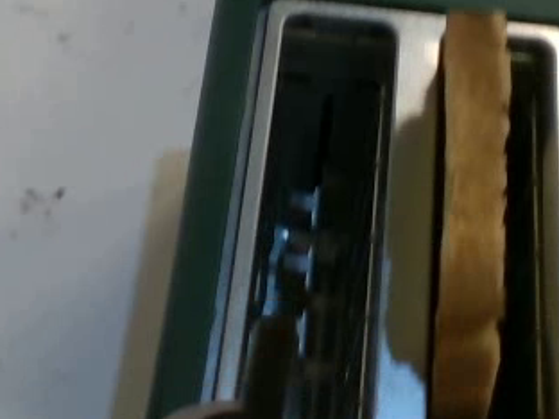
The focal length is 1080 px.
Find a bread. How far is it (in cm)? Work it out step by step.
Pixel: (475, 58)
Endpoints: (443, 227), (504, 229)
Apparent size = √((504 − 443)² + (229 − 227)²) = 61 px
Physical size ≈ 1.4 cm
Distance from the camera = focal length × physical size / apparent size = 1080 × 1.4 / 61 = 24.8 cm
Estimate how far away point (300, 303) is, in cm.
37.3
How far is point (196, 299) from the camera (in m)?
0.28
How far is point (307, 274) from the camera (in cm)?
37.8
